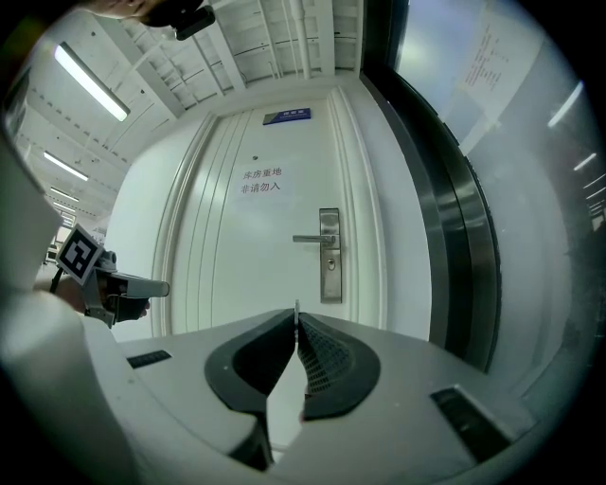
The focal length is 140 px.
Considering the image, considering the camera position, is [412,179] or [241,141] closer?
[412,179]

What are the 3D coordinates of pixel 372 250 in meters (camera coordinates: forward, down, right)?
(0.431, 0.029, 0.226)

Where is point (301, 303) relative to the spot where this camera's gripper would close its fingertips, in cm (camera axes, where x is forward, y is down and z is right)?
(35.9, 16.0, 0.5)

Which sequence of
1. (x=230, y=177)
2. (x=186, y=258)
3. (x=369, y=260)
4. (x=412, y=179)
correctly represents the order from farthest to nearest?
(x=230, y=177) → (x=186, y=258) → (x=412, y=179) → (x=369, y=260)

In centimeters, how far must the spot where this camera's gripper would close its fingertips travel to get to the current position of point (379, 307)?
39.7

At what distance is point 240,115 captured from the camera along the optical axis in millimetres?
800

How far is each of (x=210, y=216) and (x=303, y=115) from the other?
0.79 m

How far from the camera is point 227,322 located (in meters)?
0.47

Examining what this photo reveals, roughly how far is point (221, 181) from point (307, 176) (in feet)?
1.45

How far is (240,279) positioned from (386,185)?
68.2 centimetres

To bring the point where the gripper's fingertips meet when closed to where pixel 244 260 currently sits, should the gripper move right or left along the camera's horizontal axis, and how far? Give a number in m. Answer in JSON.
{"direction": "left", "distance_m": 0.216}

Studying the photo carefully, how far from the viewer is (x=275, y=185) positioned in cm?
59.3

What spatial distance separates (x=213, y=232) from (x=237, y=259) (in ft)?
0.59

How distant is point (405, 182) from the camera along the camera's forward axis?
1.610 feet

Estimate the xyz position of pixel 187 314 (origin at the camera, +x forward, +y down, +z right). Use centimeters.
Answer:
(49.9, 32.6, -51.4)

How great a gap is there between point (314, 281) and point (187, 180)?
872 millimetres

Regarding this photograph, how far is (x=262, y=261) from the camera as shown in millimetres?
519

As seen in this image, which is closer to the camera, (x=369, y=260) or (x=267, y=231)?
(x=369, y=260)

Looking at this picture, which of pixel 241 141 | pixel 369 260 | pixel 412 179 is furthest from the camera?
pixel 241 141

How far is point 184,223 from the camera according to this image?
615 millimetres

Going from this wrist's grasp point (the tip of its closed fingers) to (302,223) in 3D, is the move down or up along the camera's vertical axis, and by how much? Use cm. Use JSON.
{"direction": "up", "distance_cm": 12.3}

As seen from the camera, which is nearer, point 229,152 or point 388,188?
point 388,188

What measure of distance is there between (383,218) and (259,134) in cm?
80.1

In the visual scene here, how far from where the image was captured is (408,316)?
37.8cm

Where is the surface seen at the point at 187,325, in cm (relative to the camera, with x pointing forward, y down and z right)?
(48.5, 37.9, -51.5)

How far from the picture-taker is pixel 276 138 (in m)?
0.67

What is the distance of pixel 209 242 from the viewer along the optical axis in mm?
568
